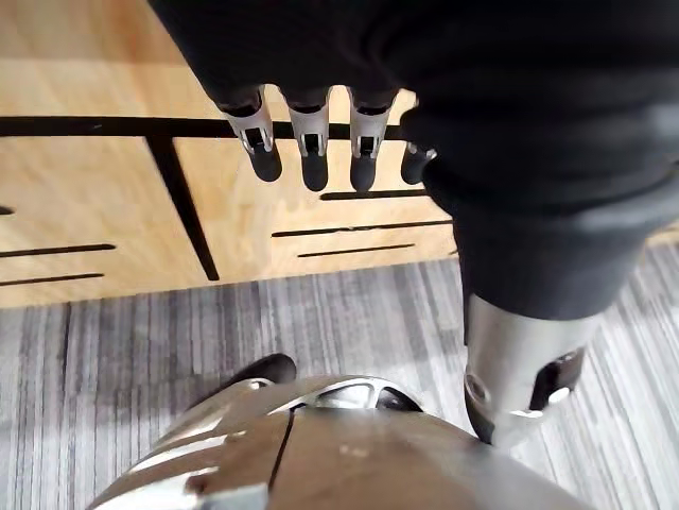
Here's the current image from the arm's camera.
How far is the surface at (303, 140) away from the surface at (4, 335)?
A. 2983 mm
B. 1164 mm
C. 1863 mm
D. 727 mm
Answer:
D. 727 mm
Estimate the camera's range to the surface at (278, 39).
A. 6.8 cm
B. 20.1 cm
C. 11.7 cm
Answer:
A. 6.8 cm
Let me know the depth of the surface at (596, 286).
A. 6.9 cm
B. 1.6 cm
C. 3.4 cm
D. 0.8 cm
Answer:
A. 6.9 cm
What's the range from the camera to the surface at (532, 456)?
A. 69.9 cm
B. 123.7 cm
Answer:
A. 69.9 cm
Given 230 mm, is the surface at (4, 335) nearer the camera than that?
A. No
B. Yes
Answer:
A. No
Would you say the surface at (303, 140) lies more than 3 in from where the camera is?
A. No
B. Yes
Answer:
B. Yes
